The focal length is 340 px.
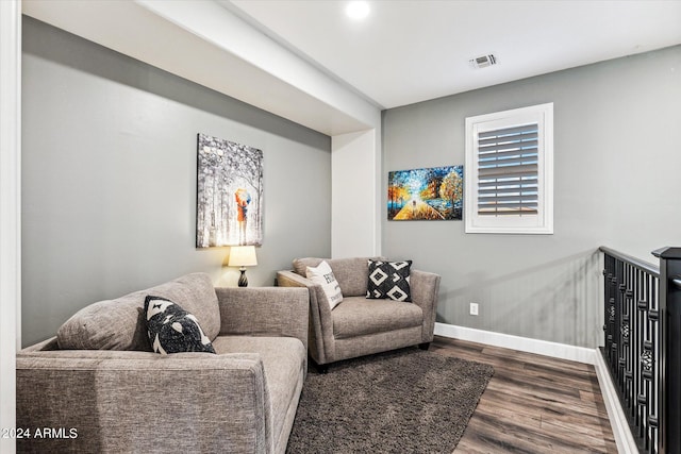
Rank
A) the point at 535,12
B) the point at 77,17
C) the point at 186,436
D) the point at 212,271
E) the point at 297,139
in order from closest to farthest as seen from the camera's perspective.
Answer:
the point at 186,436, the point at 77,17, the point at 535,12, the point at 212,271, the point at 297,139

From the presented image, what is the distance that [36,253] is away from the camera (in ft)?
5.97

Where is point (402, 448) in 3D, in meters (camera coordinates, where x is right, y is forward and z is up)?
(0.32, 1.74, -1.14)

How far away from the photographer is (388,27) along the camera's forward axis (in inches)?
93.9

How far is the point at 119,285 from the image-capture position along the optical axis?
219 cm

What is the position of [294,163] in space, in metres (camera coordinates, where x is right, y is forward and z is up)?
(-0.50, 3.63, 0.68)

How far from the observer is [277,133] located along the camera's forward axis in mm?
3439

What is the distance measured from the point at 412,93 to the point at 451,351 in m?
2.60

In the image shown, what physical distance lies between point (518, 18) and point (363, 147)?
1.99 m

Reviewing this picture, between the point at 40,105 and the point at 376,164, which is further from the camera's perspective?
the point at 376,164

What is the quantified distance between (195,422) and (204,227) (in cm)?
185

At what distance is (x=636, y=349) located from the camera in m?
1.64

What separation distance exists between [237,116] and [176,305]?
1984 mm

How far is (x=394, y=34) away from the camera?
97.3 inches

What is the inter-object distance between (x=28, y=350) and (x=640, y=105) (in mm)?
4128

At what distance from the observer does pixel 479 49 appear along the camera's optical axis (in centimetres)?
266

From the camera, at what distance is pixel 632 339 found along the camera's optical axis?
185cm

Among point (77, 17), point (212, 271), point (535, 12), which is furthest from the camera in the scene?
point (212, 271)

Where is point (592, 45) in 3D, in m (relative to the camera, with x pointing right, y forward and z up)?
(1.93, 2.60, 1.39)

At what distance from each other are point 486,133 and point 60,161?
3.43m

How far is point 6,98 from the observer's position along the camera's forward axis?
105 centimetres

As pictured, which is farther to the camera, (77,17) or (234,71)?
(234,71)

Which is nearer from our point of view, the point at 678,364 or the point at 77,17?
the point at 678,364
